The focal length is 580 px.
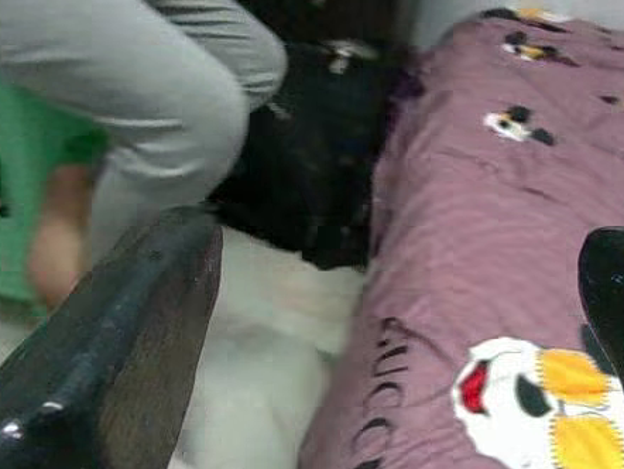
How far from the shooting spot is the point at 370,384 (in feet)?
1.691

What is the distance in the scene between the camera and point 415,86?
4.112 ft

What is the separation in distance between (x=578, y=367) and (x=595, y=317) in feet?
1.541

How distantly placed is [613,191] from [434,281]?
38.0 cm

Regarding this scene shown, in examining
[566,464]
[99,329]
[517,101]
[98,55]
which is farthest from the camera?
[517,101]

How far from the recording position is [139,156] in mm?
720

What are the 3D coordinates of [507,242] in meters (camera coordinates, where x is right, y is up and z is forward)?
(0.231, -0.009, 0.664)

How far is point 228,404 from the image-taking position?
3.160 ft

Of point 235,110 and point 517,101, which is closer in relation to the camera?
point 235,110

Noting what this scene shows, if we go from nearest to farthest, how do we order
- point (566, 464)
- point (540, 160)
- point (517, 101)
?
point (566, 464) → point (540, 160) → point (517, 101)

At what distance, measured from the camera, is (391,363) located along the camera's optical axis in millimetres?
519

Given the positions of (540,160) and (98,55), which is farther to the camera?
(540,160)

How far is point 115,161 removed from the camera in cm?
74.3

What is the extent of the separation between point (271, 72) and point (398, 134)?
0.383 m

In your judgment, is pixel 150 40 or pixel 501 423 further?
pixel 150 40

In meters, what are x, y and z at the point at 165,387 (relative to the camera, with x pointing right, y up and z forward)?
(-0.019, -0.020, 0.079)

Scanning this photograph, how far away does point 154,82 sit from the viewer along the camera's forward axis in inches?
26.82

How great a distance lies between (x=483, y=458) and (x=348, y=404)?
0.131 meters

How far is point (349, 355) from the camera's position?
0.590 meters

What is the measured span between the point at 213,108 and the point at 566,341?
18.47 inches

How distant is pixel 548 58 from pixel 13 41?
1.002 m

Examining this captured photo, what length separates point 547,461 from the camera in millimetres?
433

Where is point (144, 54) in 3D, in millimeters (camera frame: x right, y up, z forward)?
(-195, 211, 681)
